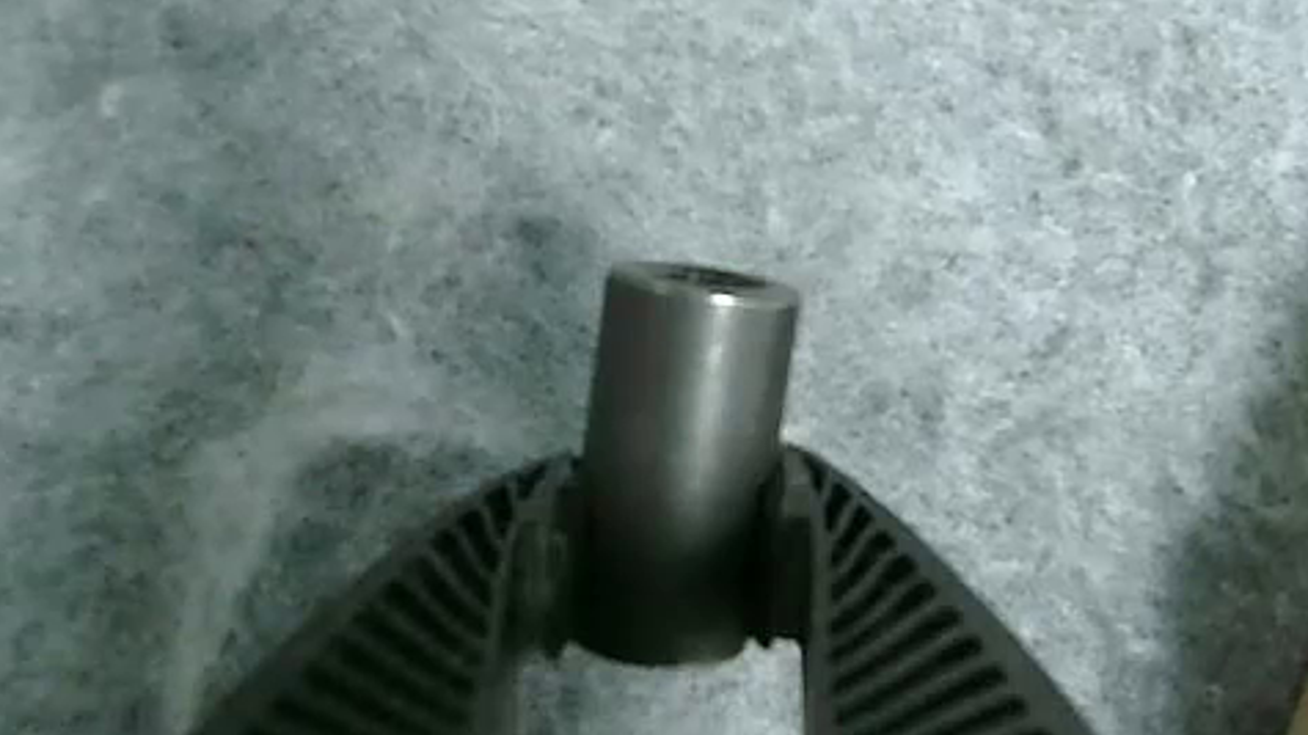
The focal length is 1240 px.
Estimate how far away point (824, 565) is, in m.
0.110
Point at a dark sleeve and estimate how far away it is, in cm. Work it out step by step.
Pixel: (684, 447)
Opposite edges: (584, 453), (769, 478)
Apparent span = √((769 − 584)² + (478 − 453)²) = 187 px
Actual span ≈ 1.9 cm
Depth = focal length × actual span ÷ apparent span = 1240 × 1.9 ÷ 187 = 12.6 cm
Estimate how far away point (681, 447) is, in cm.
11.9
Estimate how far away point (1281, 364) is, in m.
0.201
